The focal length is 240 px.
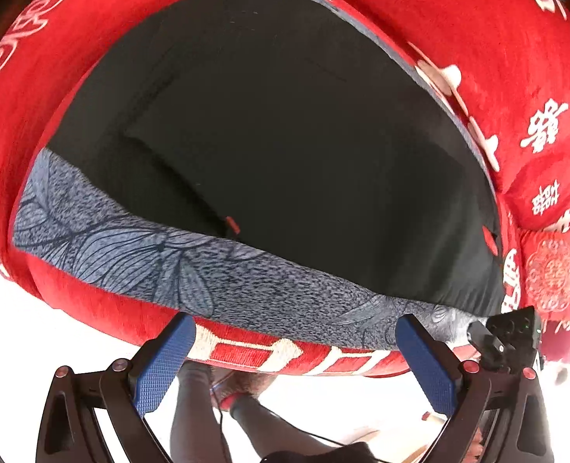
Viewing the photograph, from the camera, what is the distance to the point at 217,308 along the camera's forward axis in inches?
4.66

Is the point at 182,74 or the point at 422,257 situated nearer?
the point at 182,74

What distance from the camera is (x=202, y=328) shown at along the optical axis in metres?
0.146

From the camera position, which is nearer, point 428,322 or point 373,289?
point 373,289

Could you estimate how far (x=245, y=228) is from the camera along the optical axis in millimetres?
119

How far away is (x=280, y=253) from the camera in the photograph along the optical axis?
12.5cm

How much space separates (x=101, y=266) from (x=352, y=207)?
146 millimetres

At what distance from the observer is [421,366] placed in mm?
74

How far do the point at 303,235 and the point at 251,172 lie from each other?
0.144ft

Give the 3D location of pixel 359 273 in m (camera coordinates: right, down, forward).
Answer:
(0.048, 0.026, 0.147)

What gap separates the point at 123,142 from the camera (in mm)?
96

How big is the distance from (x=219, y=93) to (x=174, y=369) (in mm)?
140

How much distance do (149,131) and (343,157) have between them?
0.380ft

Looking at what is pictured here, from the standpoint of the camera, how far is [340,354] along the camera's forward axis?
0.197 meters

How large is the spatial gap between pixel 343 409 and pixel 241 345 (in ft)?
2.835

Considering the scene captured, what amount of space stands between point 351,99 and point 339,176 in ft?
0.250

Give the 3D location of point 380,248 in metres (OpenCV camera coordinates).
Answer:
(0.066, 0.011, 0.157)

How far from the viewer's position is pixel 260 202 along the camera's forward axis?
122mm

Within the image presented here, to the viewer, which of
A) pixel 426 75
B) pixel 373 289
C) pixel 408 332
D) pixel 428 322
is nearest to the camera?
pixel 408 332

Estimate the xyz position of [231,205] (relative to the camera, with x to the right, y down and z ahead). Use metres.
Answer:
(-0.026, -0.013, 0.116)

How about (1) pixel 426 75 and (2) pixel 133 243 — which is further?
(1) pixel 426 75

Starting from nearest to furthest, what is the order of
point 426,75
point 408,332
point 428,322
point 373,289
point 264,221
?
point 408,332 < point 264,221 < point 373,289 < point 428,322 < point 426,75

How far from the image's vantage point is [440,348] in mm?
71
